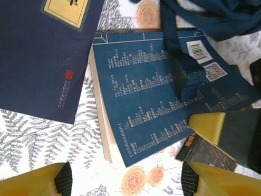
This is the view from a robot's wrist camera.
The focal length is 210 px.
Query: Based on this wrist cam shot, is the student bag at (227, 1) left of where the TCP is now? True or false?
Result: false
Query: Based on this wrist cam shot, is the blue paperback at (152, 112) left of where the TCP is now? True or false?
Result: false
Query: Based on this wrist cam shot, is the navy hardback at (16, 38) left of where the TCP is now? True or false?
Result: true
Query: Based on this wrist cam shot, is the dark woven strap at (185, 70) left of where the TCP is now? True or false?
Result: false
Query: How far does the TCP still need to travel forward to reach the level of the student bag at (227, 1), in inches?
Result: around 7.5 inches
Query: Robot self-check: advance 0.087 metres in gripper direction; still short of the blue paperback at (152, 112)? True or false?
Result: true
